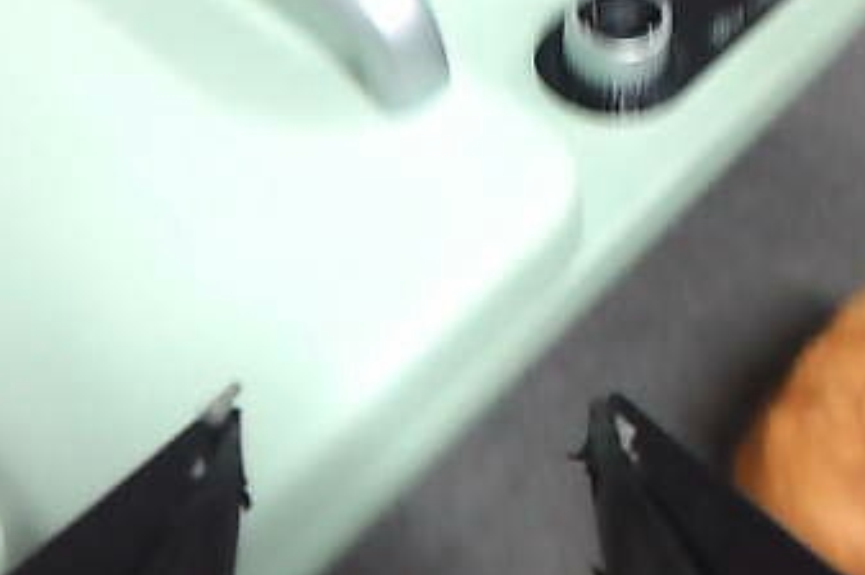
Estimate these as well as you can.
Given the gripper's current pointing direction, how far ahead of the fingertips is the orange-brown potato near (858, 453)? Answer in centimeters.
15 centimeters
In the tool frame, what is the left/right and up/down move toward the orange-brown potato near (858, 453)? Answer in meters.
right by 0.11 meters and down by 0.11 meters
